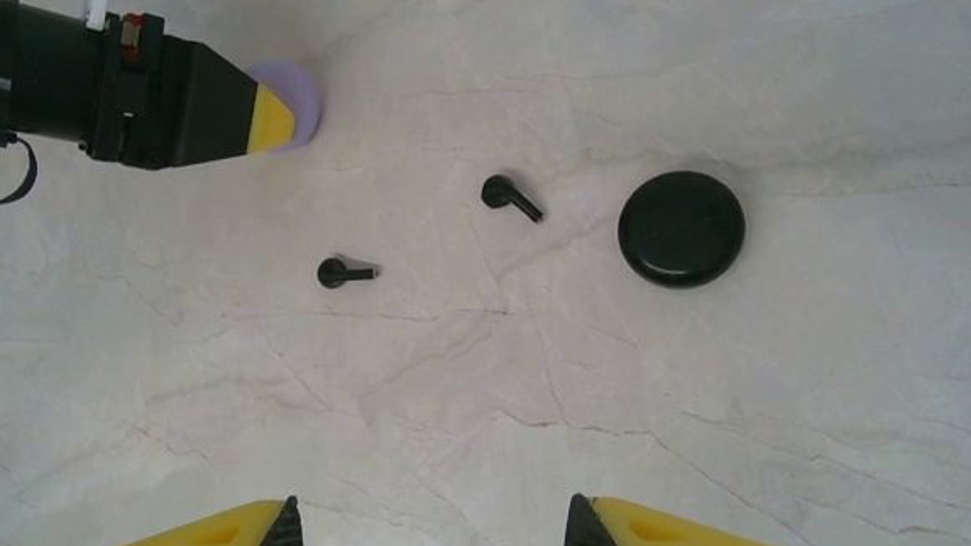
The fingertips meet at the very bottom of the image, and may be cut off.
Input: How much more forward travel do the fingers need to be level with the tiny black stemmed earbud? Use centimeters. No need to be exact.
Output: I'd say 23 cm.
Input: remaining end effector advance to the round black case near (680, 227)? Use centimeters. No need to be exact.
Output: 18 cm in the pointing direction.
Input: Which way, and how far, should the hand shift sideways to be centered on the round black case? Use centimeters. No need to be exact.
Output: For the round black case: 10 cm to the right.
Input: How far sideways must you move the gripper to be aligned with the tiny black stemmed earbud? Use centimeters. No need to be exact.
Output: 4 cm to the right or so.
